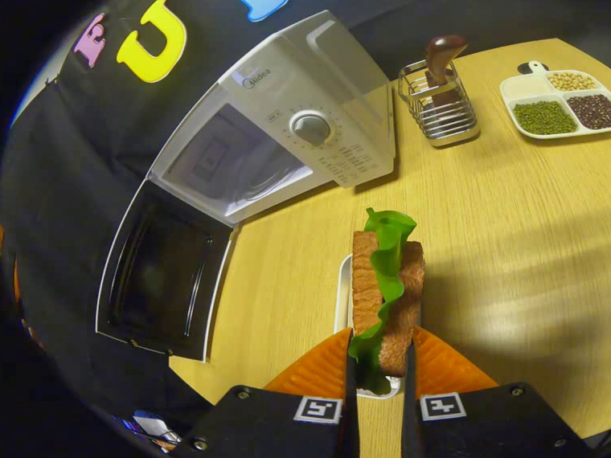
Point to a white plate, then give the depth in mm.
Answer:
(344, 295), 298 mm

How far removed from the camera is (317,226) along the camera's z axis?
1.313ft

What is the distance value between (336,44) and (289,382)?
0.40m

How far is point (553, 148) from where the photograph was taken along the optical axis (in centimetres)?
17.1

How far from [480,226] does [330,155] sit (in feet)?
0.65

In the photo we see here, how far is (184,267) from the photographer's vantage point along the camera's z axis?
0.49 meters

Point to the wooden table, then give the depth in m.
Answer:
(545, 247), 0.157 m

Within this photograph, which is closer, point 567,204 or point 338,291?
point 567,204

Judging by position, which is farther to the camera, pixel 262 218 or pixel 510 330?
pixel 262 218

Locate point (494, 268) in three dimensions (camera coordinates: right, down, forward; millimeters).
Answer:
(174, 46, 190)

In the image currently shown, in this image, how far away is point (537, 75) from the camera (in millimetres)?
182

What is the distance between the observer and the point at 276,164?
0.46 m

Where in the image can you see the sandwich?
(388, 291)

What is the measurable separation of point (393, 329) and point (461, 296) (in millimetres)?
138

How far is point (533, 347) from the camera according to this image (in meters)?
0.13

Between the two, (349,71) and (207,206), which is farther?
(207,206)

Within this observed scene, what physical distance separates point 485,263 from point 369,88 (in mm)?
312

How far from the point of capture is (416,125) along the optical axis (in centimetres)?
34.6

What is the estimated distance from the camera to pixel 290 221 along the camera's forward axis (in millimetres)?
460

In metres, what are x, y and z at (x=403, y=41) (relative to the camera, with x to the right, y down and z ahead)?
(0.169, -0.451, 0.371)
